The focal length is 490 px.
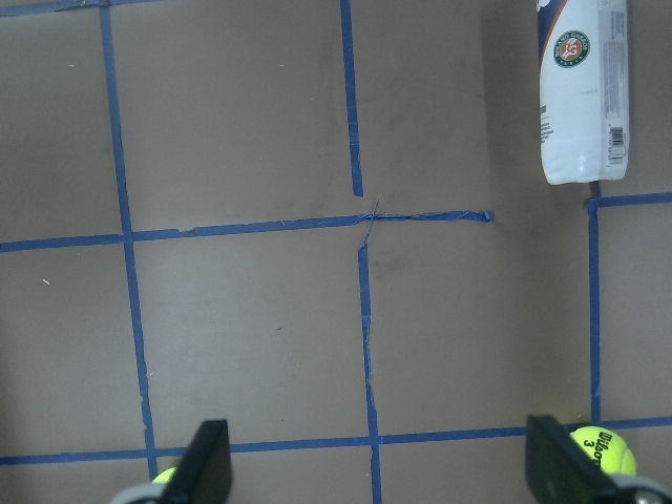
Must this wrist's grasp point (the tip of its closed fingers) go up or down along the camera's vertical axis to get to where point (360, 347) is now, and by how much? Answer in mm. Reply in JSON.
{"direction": "down", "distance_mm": 41}

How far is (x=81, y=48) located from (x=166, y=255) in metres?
0.225

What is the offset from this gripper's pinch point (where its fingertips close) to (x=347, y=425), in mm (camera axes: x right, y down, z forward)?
(-2, 128, 365)

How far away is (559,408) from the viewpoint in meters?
0.518

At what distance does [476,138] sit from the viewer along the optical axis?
492 mm

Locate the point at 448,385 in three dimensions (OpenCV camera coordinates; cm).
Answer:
(11.9, 14.1, 51.8)

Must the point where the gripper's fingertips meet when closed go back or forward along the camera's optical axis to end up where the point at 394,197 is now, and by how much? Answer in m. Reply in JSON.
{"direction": "forward", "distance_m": 0.339}

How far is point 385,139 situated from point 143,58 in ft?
0.846

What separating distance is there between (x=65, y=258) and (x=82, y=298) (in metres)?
0.045

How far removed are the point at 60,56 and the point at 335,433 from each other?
48.4cm

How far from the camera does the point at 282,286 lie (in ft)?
1.678

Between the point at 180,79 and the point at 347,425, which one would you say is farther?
the point at 347,425

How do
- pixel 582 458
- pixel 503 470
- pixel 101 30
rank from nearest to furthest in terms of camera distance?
pixel 582 458, pixel 101 30, pixel 503 470

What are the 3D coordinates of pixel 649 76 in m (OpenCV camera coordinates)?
(0.311, -0.177, 0.483)

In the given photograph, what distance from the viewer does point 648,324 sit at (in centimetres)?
50.7

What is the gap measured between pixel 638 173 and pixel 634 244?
0.235 ft

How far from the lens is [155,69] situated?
49.1 cm

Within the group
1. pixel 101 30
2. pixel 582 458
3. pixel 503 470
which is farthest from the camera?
pixel 503 470

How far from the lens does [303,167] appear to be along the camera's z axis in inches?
19.62

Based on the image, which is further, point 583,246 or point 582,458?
point 583,246

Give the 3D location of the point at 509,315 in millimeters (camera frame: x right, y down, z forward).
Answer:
(180, 65, 509)

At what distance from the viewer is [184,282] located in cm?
51.3

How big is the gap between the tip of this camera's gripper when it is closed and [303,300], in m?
0.355

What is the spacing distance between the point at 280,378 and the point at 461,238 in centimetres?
24.1

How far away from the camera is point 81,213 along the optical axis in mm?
508

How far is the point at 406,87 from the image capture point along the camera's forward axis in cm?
48.8
